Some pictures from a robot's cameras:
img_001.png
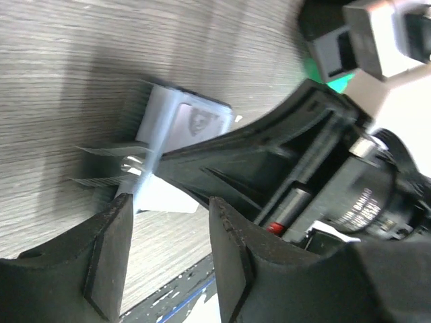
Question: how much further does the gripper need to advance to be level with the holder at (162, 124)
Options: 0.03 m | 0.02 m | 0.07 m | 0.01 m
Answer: 0.07 m

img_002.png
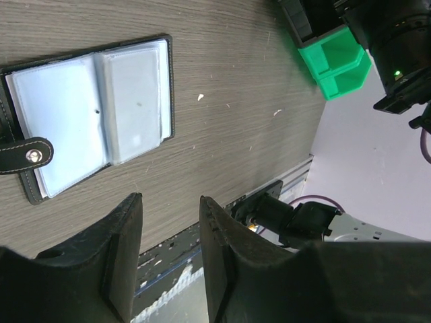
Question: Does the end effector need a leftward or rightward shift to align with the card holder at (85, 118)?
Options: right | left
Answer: left

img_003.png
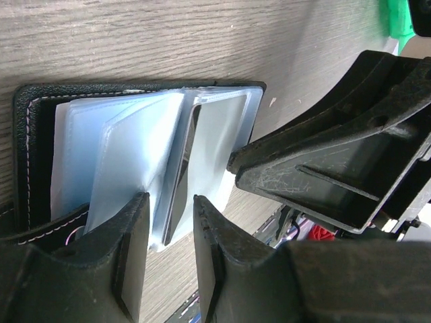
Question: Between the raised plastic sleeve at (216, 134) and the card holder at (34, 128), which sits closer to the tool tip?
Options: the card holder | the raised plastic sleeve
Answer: the raised plastic sleeve

